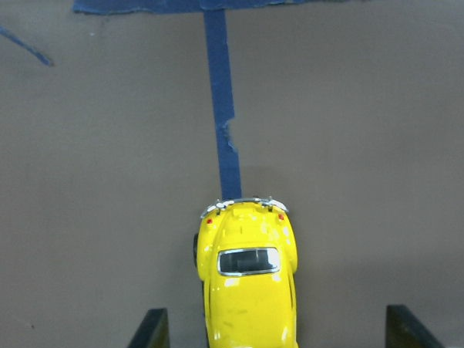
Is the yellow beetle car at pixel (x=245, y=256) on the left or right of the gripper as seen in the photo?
left

